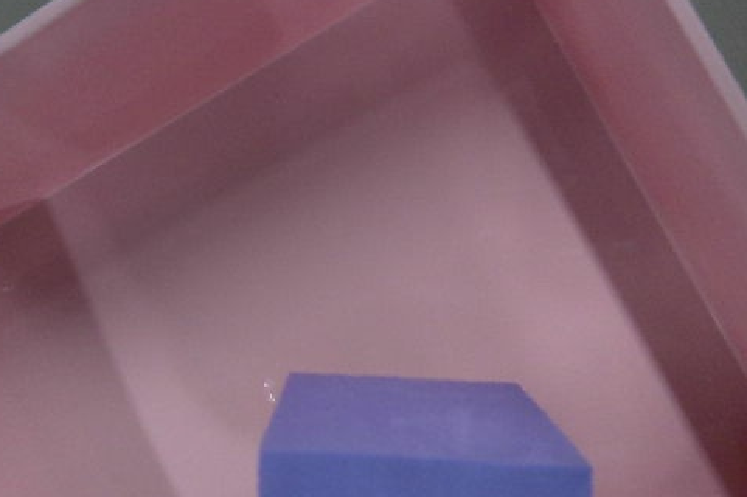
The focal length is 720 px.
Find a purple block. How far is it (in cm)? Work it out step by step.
Location: (393, 474)
Edge pixels: (260, 474), (590, 474)
Size in pixels = 590 - 260 = 330 px
Real size ≈ 5.1 cm
Distance from the camera = focal length · real size / size in pixels = 720 · 5.1 / 330 = 11.1 cm
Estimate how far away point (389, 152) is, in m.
0.263
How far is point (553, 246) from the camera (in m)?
0.252
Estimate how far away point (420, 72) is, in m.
0.261
